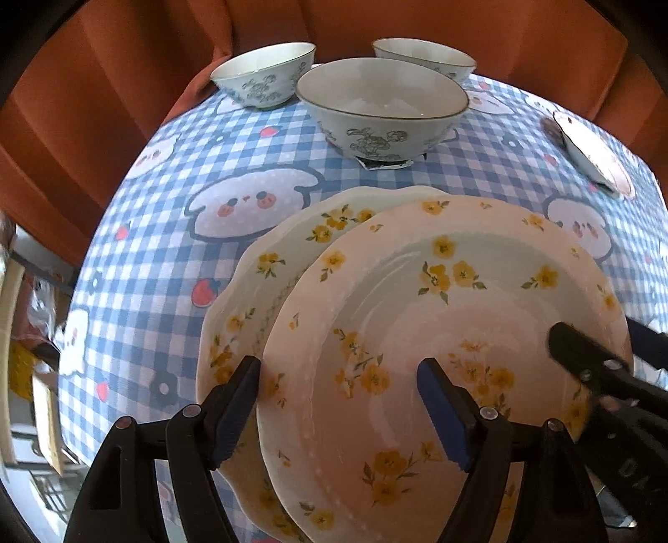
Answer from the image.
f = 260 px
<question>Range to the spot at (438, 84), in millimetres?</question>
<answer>Somewhere near 147 millimetres.</answer>
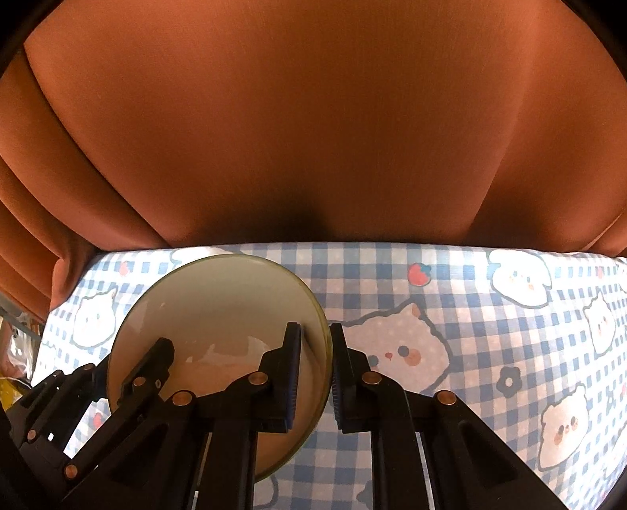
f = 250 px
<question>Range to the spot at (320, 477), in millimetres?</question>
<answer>Somewhere near 118 millimetres.</answer>
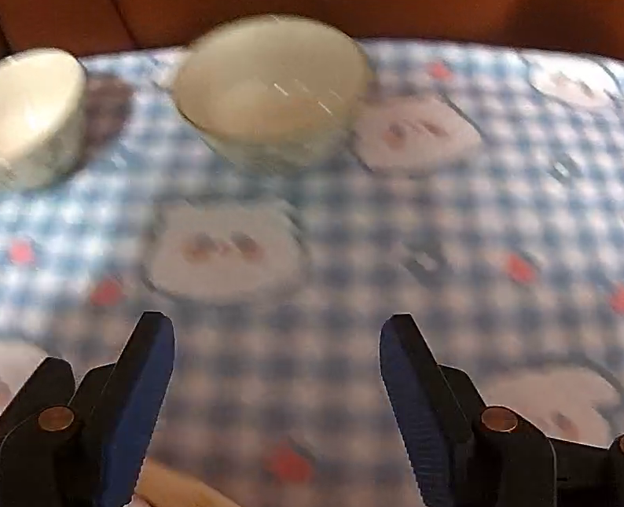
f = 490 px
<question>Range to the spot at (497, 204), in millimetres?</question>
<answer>Somewhere near 315 millimetres.</answer>
